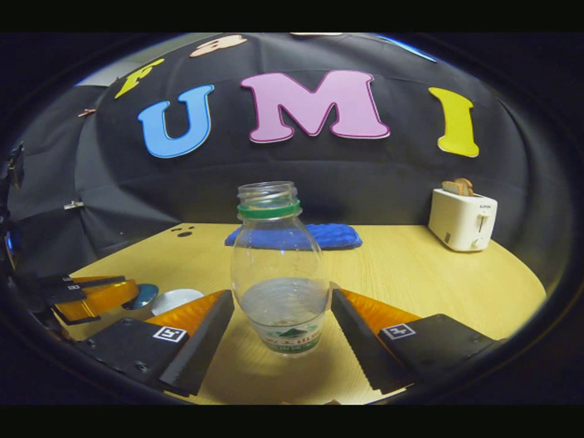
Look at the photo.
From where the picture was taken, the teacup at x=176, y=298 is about twenty centimetres away.
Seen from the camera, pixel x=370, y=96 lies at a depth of thirty-eight centimetres.
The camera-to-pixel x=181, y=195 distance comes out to fifty-nine centimetres.
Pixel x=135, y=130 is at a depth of forty-one centimetres.
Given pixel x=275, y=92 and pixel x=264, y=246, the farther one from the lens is pixel x=275, y=92.
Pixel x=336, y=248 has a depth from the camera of forty-seven centimetres.
